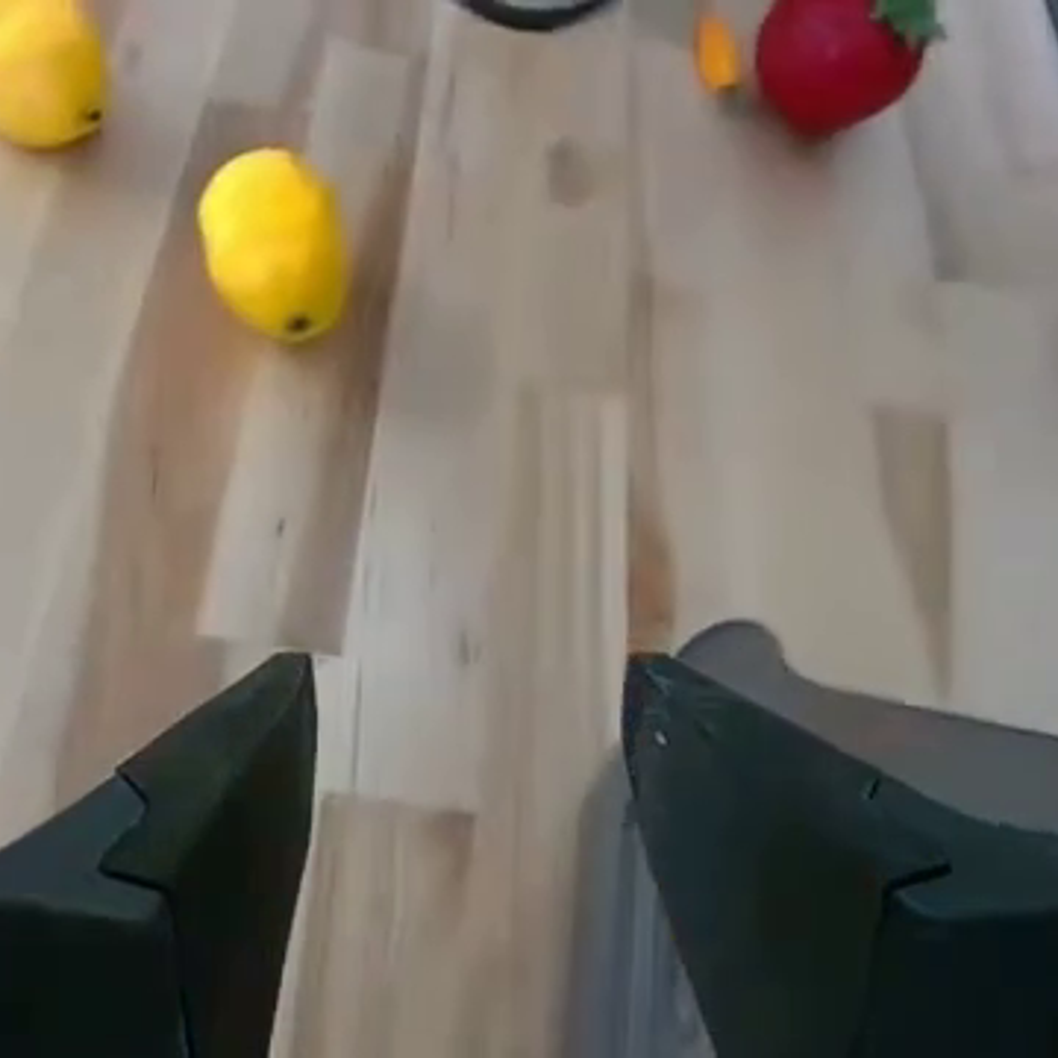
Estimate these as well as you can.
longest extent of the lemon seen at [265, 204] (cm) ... 6.3
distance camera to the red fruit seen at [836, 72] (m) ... 0.381
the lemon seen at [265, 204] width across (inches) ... 1.7
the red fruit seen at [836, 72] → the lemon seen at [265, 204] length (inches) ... 9.7
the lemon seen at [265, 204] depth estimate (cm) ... 30.1
